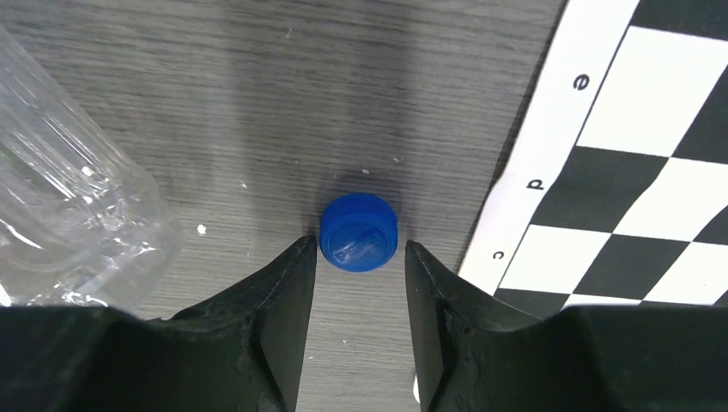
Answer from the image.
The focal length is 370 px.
the bottle at pixel (92, 235) lateral offset: 108 mm to the left
the chessboard at pixel (603, 227) left/right of gripper: right
fingertips → the small round blue plastic cap at pixel (357, 236): 14 mm
depth reading for the bottle at pixel (92, 235): 149 mm
